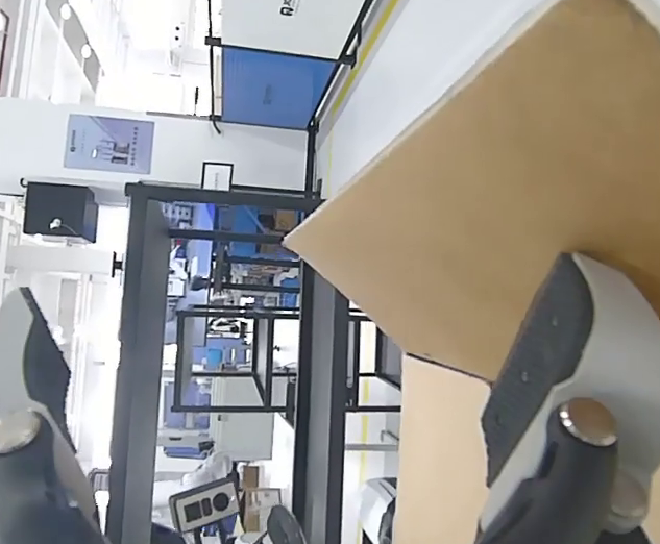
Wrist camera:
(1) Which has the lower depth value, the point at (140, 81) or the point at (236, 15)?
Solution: point at (236, 15)
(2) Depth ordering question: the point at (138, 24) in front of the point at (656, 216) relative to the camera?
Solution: no
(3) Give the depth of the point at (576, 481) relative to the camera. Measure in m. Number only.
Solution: 0.07
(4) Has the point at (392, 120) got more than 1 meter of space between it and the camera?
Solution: yes
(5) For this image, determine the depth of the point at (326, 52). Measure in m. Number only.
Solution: 3.01
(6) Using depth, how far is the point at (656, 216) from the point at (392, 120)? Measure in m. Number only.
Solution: 2.42
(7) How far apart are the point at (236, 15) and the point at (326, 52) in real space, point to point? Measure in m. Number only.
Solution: 0.60
